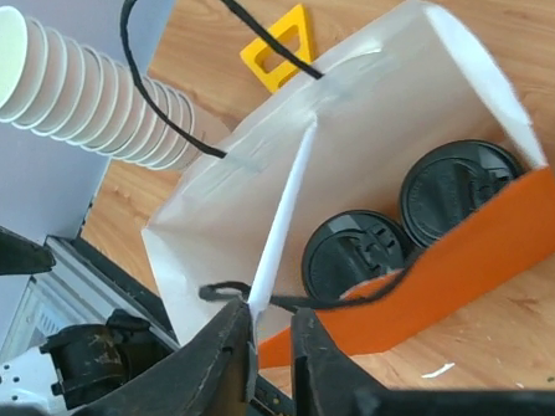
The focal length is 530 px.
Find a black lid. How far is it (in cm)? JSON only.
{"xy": [468, 169], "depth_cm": 37.0}
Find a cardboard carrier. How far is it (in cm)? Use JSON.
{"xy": [414, 92], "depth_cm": 32.8}
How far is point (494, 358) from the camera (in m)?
0.471
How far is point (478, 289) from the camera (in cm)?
44.4
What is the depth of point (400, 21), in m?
0.273
